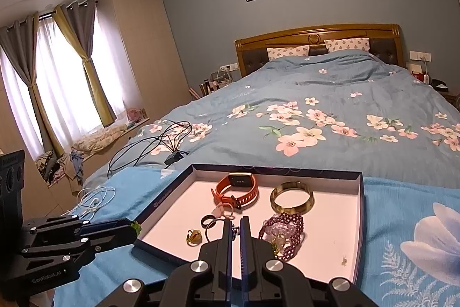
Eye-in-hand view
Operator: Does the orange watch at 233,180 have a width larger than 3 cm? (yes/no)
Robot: Yes.
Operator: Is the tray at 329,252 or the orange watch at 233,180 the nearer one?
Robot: The tray.
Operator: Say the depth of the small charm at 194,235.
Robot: 27.4 cm.
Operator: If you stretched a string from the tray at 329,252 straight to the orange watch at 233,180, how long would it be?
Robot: 19.4 cm.
